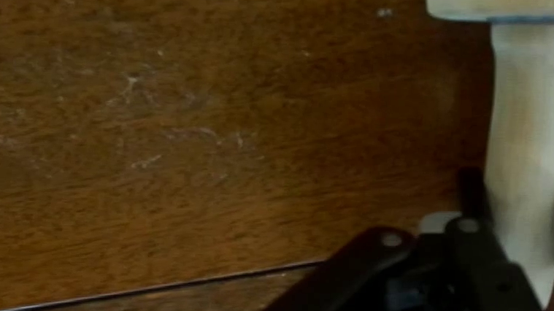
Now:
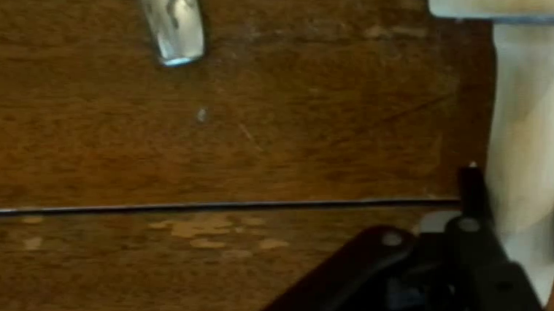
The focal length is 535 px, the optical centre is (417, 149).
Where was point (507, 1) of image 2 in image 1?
moved
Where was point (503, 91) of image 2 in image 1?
moved
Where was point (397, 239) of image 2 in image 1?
on the gripper
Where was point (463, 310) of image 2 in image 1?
on the gripper
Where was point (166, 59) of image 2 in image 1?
out of view
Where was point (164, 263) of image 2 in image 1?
out of view
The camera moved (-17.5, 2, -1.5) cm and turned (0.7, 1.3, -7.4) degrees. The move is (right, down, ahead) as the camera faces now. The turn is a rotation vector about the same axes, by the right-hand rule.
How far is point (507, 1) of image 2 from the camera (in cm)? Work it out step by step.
Match in image 1: it moved, so can't triangulate
Depth ≈ 12.9 cm
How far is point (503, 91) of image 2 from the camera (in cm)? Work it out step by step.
Match in image 1: it moved, so can't triangulate
Depth ≈ 14.9 cm
